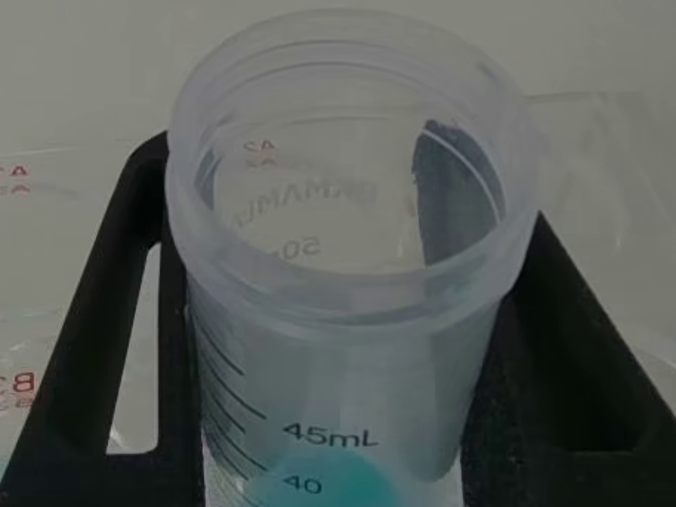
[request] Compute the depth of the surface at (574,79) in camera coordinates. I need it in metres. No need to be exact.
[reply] 0.28 m from the camera.
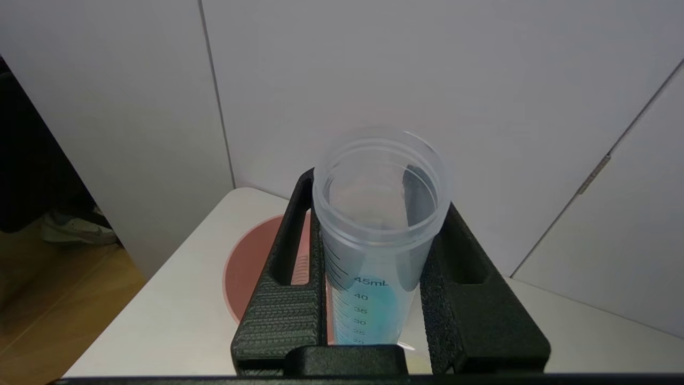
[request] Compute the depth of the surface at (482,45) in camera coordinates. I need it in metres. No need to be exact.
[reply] 0.27 m from the camera.
